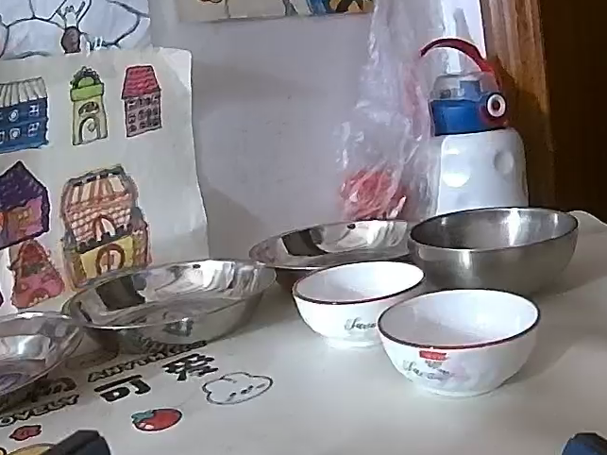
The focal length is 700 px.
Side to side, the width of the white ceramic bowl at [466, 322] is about 80 mm.
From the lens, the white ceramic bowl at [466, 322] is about 408 mm away.
